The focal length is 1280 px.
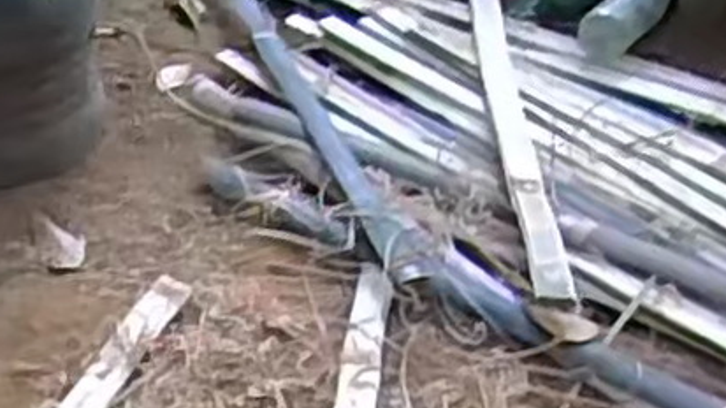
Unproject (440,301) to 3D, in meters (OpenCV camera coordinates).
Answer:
(0.070, 0.088, 1.170)

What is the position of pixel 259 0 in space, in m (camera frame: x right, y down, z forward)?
(-0.134, -0.261, 1.658)

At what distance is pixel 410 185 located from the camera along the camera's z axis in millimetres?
1321

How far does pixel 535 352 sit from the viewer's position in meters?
1.129

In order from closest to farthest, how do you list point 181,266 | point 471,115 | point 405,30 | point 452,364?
1. point 452,364
2. point 181,266
3. point 471,115
4. point 405,30

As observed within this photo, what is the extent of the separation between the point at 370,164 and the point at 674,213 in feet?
1.005

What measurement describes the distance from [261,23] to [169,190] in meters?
0.335

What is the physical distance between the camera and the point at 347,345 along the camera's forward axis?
3.731 feet

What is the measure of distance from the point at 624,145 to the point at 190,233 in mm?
466

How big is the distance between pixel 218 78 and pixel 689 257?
60.1 cm

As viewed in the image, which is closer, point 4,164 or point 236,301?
point 236,301

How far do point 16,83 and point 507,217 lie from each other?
1.672ft

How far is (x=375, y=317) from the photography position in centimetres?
117.2

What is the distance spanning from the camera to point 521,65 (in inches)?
58.89

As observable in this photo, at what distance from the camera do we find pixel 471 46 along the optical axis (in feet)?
5.031

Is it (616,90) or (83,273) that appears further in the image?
(616,90)

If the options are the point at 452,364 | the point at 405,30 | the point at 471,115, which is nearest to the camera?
the point at 452,364

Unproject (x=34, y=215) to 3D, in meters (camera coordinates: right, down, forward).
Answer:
(-0.340, 0.011, 1.305)

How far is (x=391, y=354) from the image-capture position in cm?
114.1

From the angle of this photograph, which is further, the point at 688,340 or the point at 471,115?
the point at 471,115

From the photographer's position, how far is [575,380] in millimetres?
1110

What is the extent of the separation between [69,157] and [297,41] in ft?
1.155

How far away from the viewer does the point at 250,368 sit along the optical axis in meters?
1.138
